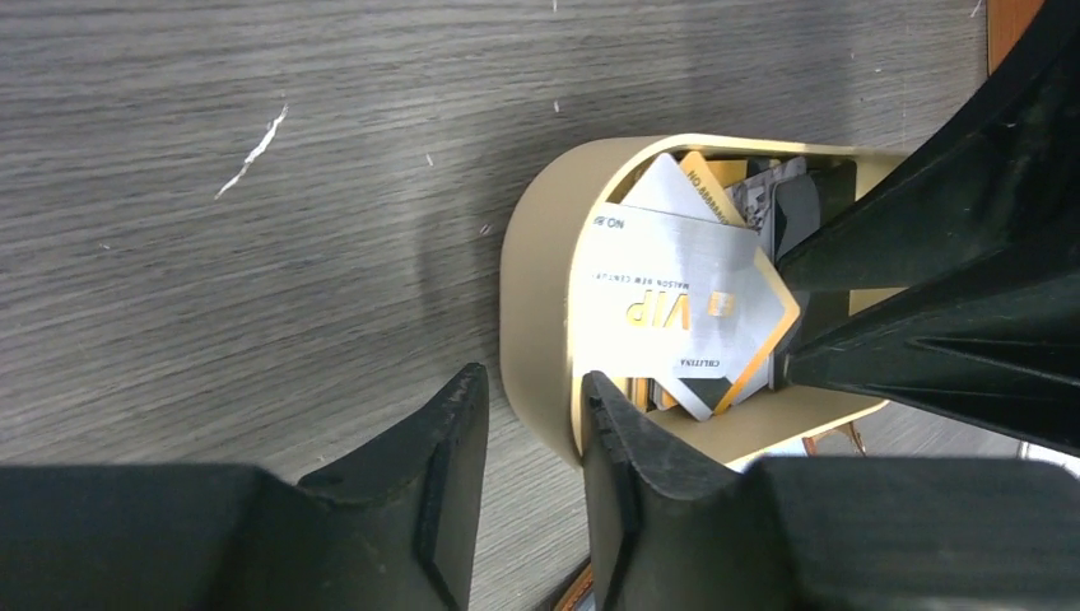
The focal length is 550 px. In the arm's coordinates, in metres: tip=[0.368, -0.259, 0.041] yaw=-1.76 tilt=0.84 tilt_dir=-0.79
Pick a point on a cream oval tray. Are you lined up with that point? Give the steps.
Cream oval tray: pixel (582, 181)
Going straight down, the gripper lands at: (530, 374)
Error right in the picture ≈ 0.013 m
Error up in the picture ≈ 0.051 m
Picture right, in the arm's axes = (cos(yaw), sin(yaw)) = (cos(-1.76), sin(-1.76)) = (-0.188, -0.982)
Picture up, in the arm's axes = (-sin(yaw), cos(yaw)) = (0.982, -0.188)
Move = error right * picture right + error up * picture up = 0.013 * (-0.188, -0.982) + 0.051 * (0.982, -0.188) = (0.048, -0.022) m
New position = tip + move = (0.368, -0.259) + (0.048, -0.022) = (0.416, -0.281) m
Length of the move = sqrt(0.048^2 + (-0.022)^2) = 0.053 m
Lined up (within 0.02 m)? 0.053 >= 0.02, so no
